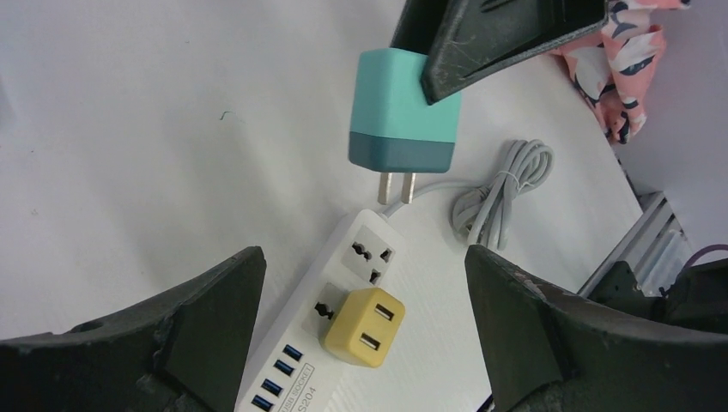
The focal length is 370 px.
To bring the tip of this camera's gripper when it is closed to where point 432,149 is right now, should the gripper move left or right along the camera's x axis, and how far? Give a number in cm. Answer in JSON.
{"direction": "right", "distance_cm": 2.7}

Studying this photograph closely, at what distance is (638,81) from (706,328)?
0.335 m

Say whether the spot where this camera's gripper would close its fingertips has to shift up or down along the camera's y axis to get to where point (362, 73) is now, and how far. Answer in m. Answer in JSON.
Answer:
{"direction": "up", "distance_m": 0.070}

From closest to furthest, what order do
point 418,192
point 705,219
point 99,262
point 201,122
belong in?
point 99,262, point 201,122, point 418,192, point 705,219

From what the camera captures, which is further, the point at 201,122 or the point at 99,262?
the point at 201,122

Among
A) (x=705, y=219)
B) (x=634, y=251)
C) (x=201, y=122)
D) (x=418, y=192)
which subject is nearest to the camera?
(x=201, y=122)

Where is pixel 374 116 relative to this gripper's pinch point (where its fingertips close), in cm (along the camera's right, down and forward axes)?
(0.4, -5.2, -1.1)

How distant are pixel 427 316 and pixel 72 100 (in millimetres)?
292

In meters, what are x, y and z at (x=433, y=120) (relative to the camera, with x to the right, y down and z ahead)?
(0.025, -0.034, 0.146)

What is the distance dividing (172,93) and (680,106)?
65.8cm

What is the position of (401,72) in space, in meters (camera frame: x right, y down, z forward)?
(0.011, -0.049, 0.134)

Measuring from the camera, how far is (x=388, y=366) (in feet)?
0.936

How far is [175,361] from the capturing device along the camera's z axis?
0.080 m

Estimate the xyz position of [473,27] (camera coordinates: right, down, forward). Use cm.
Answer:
(3.8, -6.6, 13.6)

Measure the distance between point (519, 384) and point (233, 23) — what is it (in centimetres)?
30.8

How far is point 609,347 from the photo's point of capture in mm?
61

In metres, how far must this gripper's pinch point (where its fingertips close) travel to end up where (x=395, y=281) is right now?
0.164

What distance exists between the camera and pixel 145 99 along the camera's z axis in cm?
24.4

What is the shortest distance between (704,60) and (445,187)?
0.445 m

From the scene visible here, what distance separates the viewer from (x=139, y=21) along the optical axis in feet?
0.831

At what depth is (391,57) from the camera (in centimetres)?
13.3

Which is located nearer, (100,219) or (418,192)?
(100,219)

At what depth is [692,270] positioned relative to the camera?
13.85 inches

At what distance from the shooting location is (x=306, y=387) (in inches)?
8.73

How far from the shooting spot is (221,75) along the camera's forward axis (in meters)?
0.274

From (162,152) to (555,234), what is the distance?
15.89 inches

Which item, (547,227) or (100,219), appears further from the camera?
(547,227)
